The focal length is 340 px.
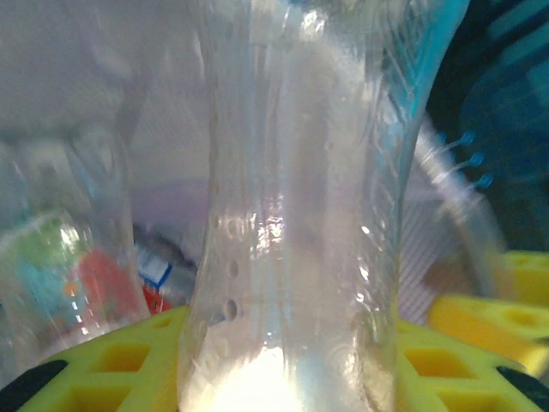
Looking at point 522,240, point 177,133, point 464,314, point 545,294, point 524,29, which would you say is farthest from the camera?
point 522,240

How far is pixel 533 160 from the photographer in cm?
47.0

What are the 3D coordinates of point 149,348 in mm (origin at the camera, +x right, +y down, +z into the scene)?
(-26, 29, 68)

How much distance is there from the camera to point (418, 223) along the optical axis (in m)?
0.160

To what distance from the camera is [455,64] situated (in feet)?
1.700

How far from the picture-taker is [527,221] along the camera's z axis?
493 millimetres

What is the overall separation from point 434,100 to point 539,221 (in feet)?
0.796

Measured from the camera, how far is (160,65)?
16.3cm

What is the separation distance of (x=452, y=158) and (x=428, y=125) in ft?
0.229

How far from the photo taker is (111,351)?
66 mm

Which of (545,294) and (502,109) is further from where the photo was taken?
(502,109)

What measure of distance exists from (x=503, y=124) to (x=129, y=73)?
525 millimetres

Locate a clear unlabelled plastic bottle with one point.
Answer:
(292, 172)

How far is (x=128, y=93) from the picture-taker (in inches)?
6.94

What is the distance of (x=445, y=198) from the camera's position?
0.506ft

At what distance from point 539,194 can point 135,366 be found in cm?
58.0

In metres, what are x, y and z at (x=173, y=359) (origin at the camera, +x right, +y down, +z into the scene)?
(-0.019, 0.030, 0.064)
